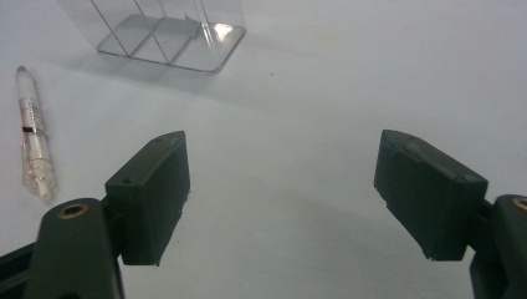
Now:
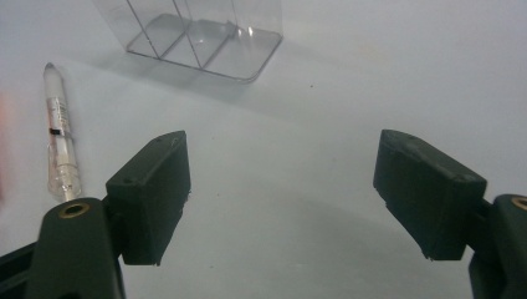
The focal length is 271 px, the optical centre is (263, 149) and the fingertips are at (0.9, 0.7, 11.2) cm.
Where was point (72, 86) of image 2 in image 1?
[44, 87]
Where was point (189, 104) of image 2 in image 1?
[158, 97]
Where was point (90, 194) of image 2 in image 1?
[64, 187]
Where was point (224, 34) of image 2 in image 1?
[189, 31]
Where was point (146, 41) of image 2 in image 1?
[115, 41]
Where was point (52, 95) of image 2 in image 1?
[25, 96]
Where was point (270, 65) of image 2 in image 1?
[234, 57]
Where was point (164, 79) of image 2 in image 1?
[134, 76]
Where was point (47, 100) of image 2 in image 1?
[20, 100]
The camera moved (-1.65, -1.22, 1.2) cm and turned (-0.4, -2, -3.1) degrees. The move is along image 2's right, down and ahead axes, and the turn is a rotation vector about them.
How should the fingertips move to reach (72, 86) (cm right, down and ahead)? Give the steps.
Match in image 1: (44, 87)
Lens distortion: small
With the camera's turn undone = (44, 87) rotated by (0.4, 2, 3.1) degrees = (62, 75)
Shift in y = 75 - 86 = -11 px
Pixels from centre = 75 - 149 = -74 px
Depth = (focal length * move down - pixels from centre * move ahead) / shift = (271 * (-1.22) - (-74) * 1.2) / (-11) = (-330.62 - (-88.8)) / (-11) = -241.82 / (-11) = 22.0 cm
Right of the camera = (x - centre x) * depth / focal length = (72 - 263) * 22.0 / 271 = -15.5 cm
Down from the camera = (y - centre y) * depth / focal length = (86 - 149) * 22.0 / 271 = -5.1 cm
Offset = (right, down, depth) - fingertips = (-15.5, -5.1, 22.0) - (0.9, 0.7, 11.2) = (-16.4, -5.8, 10.8) cm
Between the fingers? no
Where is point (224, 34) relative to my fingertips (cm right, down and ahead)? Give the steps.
Match in image 1: (189, 31)
Lens distortion: small
With the camera's turn undone = (189, 31) rotated by (0.4, 2, 3.1) degrees = (205, 26)
Shift in x = 205 - 224 = -19 px
Pixels from centre = 205 - 263 = -58 px
Depth = (focal length * move right - pixels from centre * move ahead) / shift = (271 * (-1.65) - (-58) * 1.2) / (-19) = (-447.15 - (-69.6)) / (-19) = -377.55 / (-19) = 19.9 cm
Right of the camera = (x - centre x) * depth / focal length = (224 - 263) * 19.9 / 271 = -2.9 cm
Down from the camera = (y - centre y) * depth / focal length = (34 - 149) * 19.9 / 271 = -8.4 cm
Offset = (right, down, depth) - fingertips = (-2.9, -8.4, 19.9) - (0.9, 0.7, 11.2) = (-3.8, -9.1, 8.7) cm
Between the fingers? no
